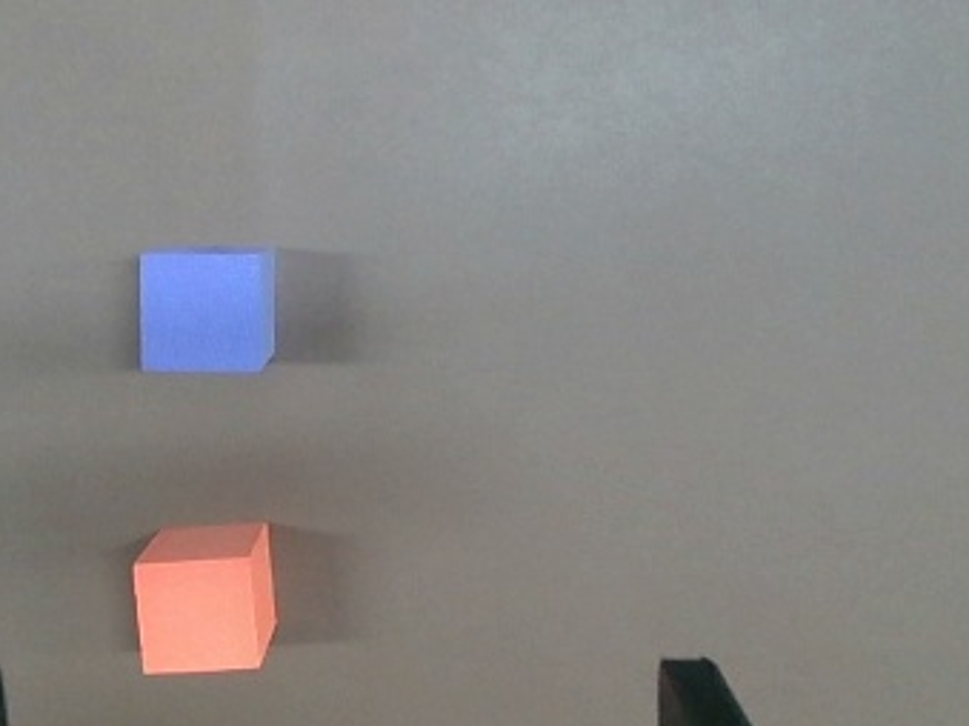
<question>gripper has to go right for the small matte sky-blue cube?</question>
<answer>no</answer>
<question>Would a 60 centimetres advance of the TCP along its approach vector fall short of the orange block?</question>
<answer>no</answer>
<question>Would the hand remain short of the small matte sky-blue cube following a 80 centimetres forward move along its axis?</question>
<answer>no</answer>
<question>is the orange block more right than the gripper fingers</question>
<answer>no</answer>
